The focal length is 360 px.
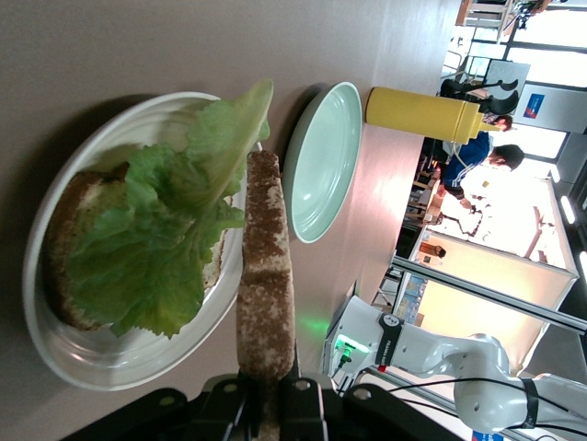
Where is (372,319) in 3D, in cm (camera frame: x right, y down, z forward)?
(19.3, 24.1, 86.9)

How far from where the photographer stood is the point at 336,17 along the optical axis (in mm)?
400

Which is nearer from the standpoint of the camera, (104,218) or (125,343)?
(104,218)

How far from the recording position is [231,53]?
0.267 meters

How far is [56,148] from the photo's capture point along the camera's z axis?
17.7cm

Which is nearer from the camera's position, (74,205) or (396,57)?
(74,205)

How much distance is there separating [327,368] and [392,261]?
770mm

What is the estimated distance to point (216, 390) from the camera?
0.115 meters

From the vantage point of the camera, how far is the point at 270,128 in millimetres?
349

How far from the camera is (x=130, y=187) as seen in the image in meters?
0.175

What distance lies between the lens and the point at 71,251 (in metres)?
0.180

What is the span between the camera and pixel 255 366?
12.0 cm

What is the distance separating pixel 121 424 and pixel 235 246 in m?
0.233

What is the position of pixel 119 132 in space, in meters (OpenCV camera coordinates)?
(-0.096, -0.049, 0.197)

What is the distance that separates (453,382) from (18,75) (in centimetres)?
90.8

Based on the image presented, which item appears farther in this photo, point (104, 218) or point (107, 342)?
point (107, 342)

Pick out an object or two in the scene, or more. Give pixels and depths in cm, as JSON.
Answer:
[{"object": "lettuce", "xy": [156, 238], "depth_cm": 20.4}, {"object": "bread slice", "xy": [78, 215], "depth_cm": 17.8}, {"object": "plate", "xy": [109, 366], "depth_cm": 22.9}]

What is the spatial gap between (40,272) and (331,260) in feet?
1.773
